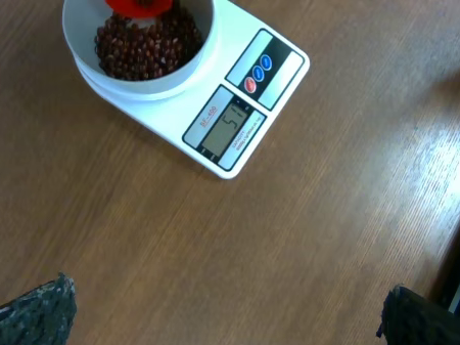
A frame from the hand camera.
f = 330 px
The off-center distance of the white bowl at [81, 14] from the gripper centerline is 13.0 cm left.
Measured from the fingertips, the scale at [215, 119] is 24.2 cm away.
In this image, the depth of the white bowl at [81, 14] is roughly 28.0 cm.
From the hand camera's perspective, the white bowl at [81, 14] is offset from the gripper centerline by 7.9 cm up.
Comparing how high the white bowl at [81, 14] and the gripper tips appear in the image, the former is higher.
